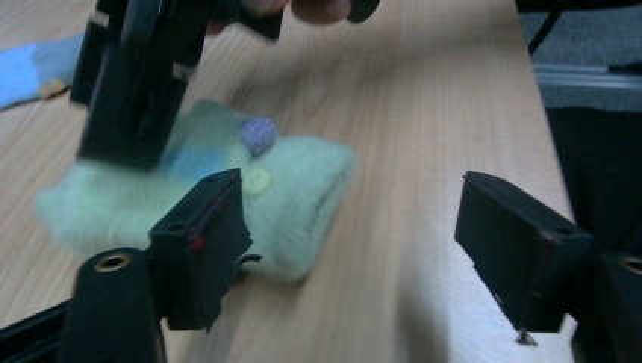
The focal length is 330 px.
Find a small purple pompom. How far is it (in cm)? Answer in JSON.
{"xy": [258, 127], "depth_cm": 13.0}
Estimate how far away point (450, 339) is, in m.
0.116
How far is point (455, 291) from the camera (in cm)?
12.5
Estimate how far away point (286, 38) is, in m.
0.251
